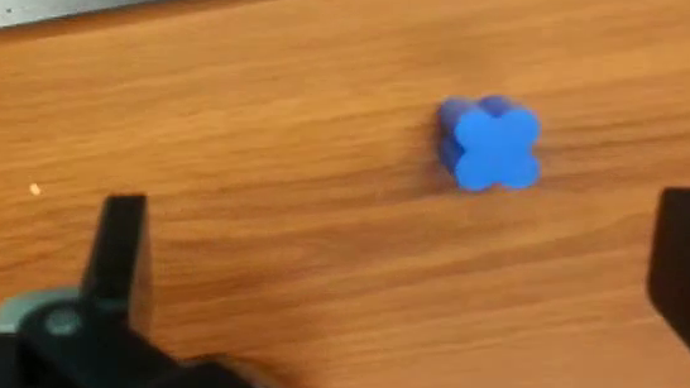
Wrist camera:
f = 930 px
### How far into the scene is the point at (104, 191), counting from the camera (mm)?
I'd estimate 445 millimeters.

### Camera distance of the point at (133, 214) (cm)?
I'd estimate 14.5 centimeters.

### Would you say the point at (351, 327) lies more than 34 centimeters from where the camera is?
yes

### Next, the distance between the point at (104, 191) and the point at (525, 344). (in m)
roughly 0.222 meters

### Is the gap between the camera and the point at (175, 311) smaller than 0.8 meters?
yes

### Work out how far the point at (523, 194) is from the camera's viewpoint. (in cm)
Approximately 46.0 centimeters.

